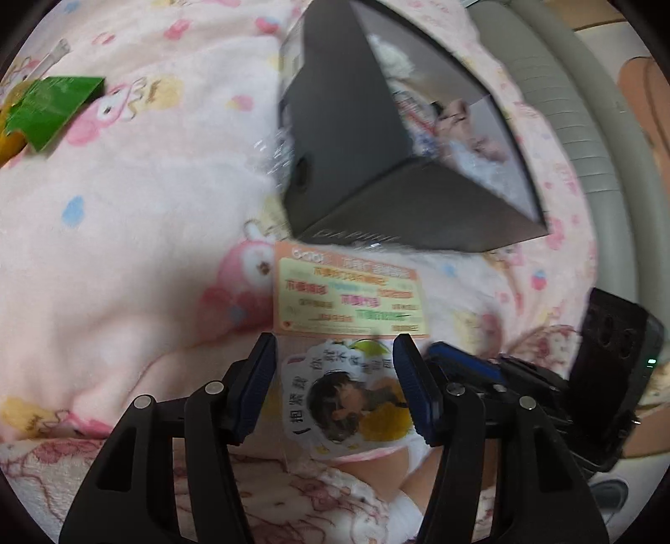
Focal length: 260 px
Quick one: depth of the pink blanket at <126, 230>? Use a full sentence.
The pink blanket at <126, 230> is at a depth of 8.8 cm.
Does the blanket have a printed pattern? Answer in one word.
Yes
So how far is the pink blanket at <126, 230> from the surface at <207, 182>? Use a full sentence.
Between the pink blanket at <126, 230> and the surface at <207, 182>, the distance is 5.2 cm.
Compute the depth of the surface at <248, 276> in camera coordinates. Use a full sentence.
The range from the camera to the surface at <248, 276> is 12.8 cm.
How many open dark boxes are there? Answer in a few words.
Just one box
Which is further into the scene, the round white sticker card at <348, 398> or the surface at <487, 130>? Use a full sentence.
Of the two, the round white sticker card at <348, 398> and the surface at <487, 130>, the farther is the surface at <487, 130>.
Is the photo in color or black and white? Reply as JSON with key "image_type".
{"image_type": "color"}
